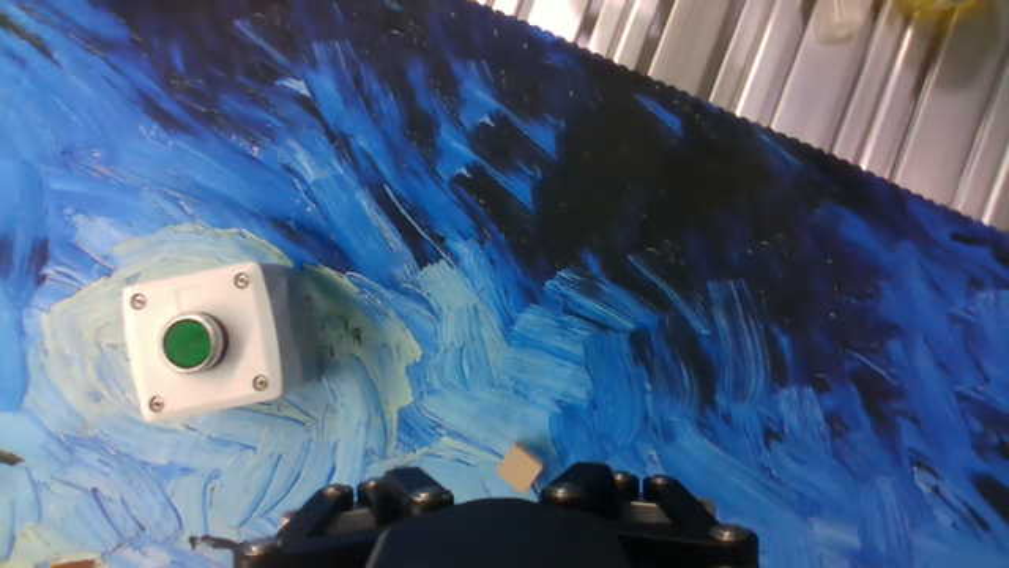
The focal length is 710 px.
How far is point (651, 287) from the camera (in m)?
0.410
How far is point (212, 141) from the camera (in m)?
0.417
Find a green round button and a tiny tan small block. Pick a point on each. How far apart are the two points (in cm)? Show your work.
Green round button: at (186, 346), depth ≈ 33.1 cm
Tiny tan small block: at (521, 467), depth ≈ 39.2 cm
Difference across the image ≈ 17.2 cm
Depth difference = 39.2 - 33.1 = 6.1 cm
Total distance = √(difference across the image² + depth difference²) = √(17.2² + 6.1²) = 18.2 cm
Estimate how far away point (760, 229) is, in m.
0.411
